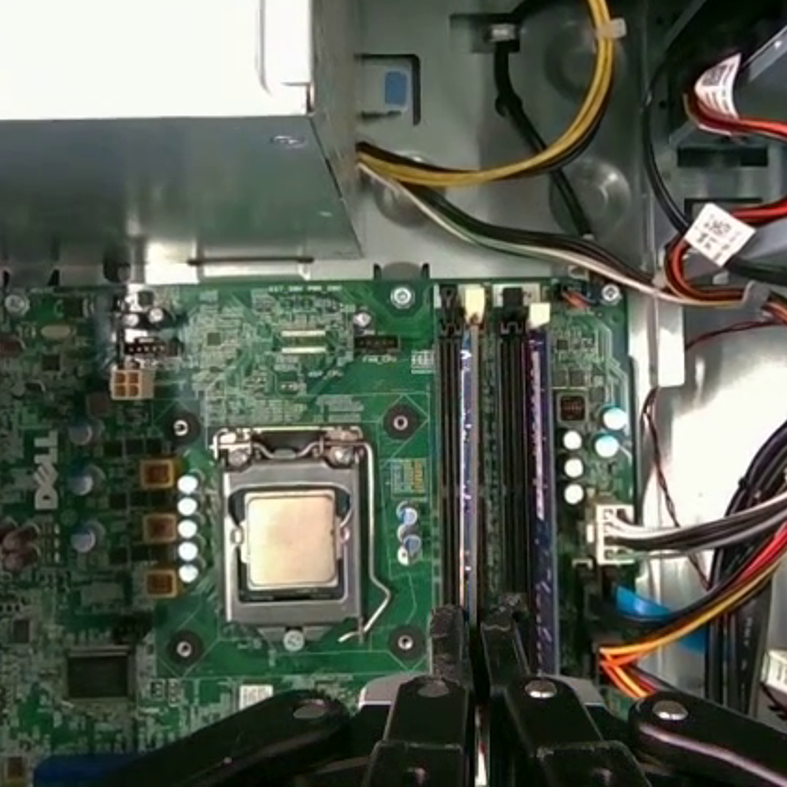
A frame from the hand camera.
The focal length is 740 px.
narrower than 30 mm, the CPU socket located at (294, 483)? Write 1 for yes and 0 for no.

0

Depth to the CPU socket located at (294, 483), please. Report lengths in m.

0.250 m

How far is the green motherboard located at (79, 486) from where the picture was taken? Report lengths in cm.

24.4 cm

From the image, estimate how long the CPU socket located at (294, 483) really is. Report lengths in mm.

66 mm

